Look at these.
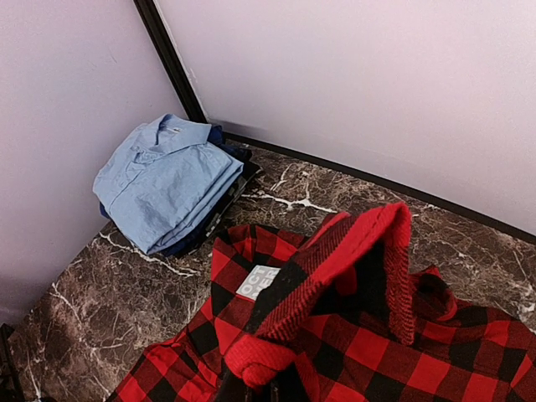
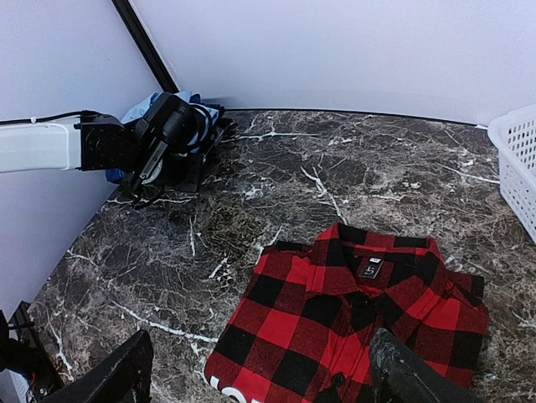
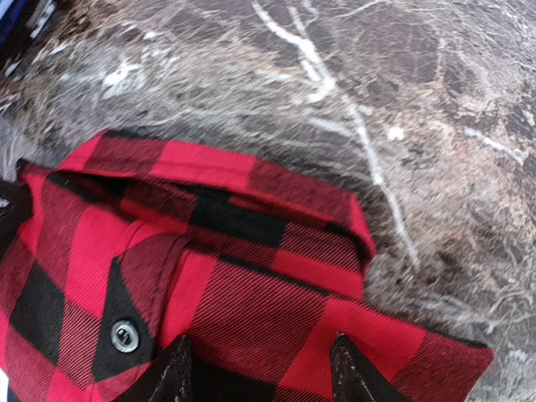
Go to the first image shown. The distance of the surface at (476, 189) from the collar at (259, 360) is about 439 mm.
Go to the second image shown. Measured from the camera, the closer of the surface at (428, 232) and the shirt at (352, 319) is the shirt at (352, 319).
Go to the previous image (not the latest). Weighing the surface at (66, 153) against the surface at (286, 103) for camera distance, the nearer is the surface at (66, 153).
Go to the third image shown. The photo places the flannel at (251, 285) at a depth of 93 mm.
